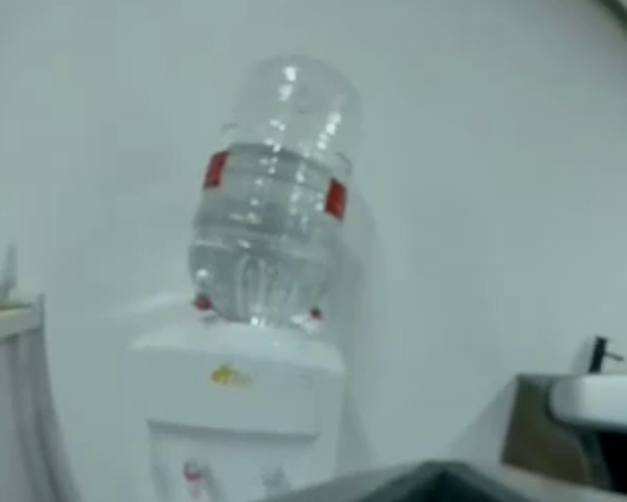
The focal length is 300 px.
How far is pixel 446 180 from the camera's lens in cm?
86.1

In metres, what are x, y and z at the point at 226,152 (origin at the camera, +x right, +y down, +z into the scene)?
(-0.140, -0.154, 0.512)

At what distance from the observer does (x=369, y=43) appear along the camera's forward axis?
0.875 metres

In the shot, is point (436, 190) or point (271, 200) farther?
point (436, 190)

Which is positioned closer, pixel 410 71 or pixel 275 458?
pixel 275 458

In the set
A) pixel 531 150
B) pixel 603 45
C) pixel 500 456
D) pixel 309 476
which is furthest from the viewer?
pixel 603 45

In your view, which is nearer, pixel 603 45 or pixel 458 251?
pixel 458 251

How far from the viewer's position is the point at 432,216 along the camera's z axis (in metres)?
0.845

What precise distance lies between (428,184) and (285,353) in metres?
0.651

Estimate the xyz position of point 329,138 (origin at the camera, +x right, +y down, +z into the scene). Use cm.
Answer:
(2.0, -19.2, 53.5)

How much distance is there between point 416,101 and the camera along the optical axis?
87.4 cm

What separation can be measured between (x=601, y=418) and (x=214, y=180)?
54.8 cm

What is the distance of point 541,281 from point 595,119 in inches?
35.09

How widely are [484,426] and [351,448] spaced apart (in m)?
0.470

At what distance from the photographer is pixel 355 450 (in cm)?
75.2

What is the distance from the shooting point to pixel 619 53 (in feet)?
3.487

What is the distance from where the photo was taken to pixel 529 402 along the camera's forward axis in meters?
0.731

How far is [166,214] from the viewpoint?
772 mm

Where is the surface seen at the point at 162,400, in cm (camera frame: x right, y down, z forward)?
(-22.3, 19.2, 41.1)

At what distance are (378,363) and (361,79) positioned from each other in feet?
2.656

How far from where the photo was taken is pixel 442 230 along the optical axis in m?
0.844

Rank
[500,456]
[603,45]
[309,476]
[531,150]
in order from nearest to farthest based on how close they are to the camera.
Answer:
[309,476], [500,456], [531,150], [603,45]

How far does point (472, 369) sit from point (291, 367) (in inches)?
26.79
